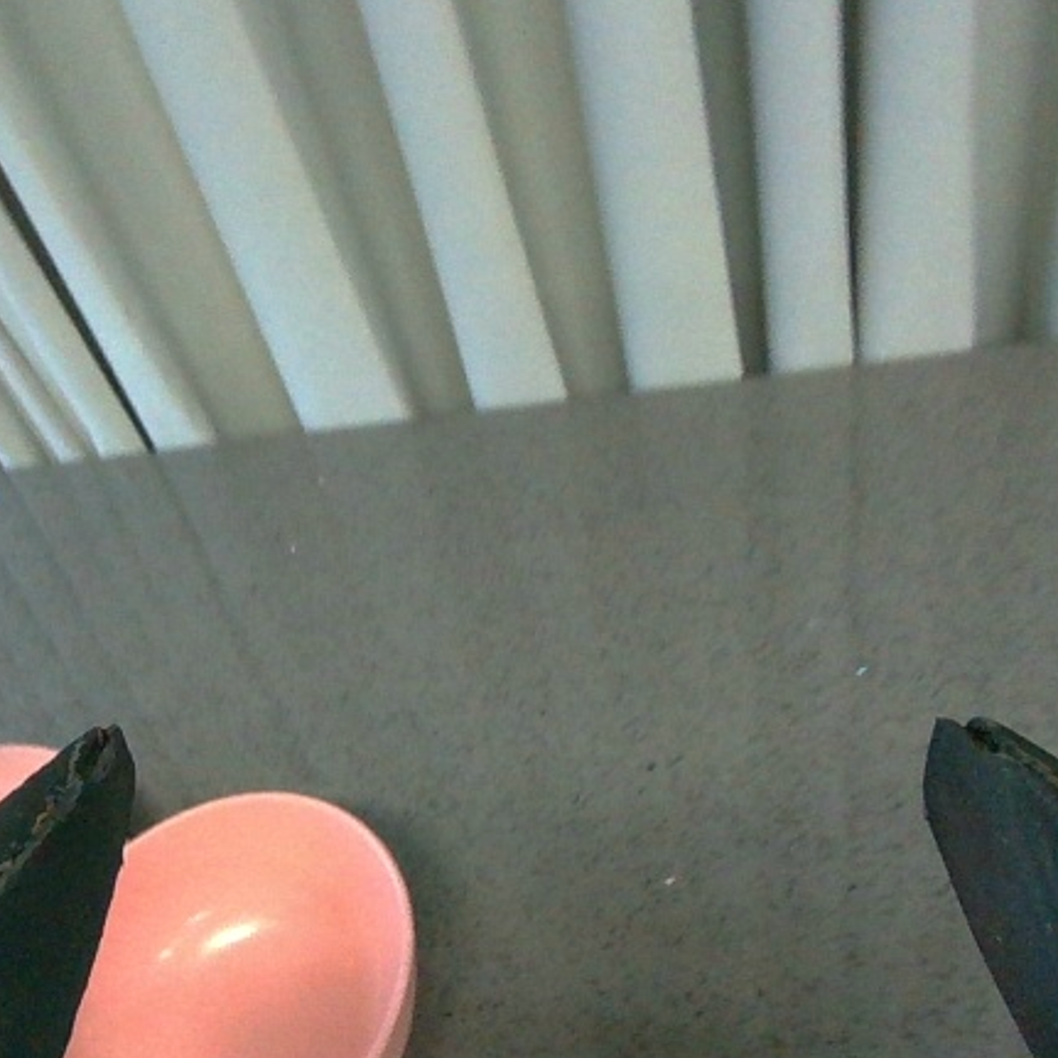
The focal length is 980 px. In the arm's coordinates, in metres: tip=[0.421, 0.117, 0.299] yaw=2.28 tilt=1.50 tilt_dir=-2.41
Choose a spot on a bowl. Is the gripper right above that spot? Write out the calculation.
Bowl: at (258, 958)
Spot straight below the gripper: below the image
Gap right in the image ≈ -0.137 m
Gap up in the image ≈ 0.135 m
Image right, in the arm's axes = (cos(yaw), sin(yaw)) = (cos(2.28), sin(2.28)) = (-0.651, 0.759)
Image up, in the arm's axes = (-sin(yaw), cos(yaw)) = (-0.759, -0.651)
Move = gap right · image right + gap up · image up = -0.137 · (-0.651, 0.759) + 0.135 · (-0.759, -0.651) = (-0.013, -0.192) m
New position = tip + move = (0.421, 0.117) + (-0.013, -0.192) = (0.408, -0.075) m
Distance to move = √((-0.013)² + (-0.192)²) = 0.192 m
Lined up (within 0.02 m)? 0.192 ≥ 0.02, so no
